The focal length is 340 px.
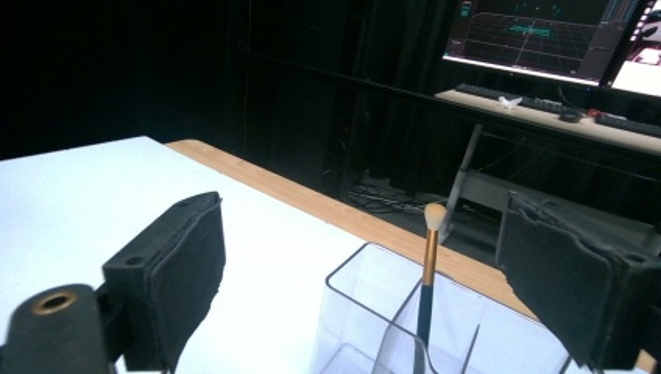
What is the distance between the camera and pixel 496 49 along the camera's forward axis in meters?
1.401

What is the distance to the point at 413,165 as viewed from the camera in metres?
2.068

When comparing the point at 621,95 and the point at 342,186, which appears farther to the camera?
the point at 342,186

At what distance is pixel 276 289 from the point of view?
0.327 m

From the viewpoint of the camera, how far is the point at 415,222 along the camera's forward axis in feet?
6.268

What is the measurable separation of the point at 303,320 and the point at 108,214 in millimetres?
266

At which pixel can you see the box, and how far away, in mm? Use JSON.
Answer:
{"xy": [367, 312], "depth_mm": 183}

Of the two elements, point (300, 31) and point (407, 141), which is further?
point (407, 141)

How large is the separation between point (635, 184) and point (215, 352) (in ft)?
6.492

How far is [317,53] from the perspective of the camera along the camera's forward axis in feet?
4.947

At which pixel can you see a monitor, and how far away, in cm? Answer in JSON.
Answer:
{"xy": [537, 38], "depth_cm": 133.0}

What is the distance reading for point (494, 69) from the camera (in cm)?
143.3

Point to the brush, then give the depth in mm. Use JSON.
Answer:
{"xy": [427, 265], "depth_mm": 217}

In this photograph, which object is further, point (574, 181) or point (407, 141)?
point (407, 141)

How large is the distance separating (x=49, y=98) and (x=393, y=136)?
162.9cm

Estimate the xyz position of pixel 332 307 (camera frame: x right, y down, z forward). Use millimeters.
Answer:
(2, 70, 197)

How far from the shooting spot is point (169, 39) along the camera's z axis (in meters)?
1.238

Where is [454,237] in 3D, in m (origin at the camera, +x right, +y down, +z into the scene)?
(0.661, 0.271, 1.798)

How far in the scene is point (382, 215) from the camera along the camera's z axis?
1898mm

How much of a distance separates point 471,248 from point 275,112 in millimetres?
1186
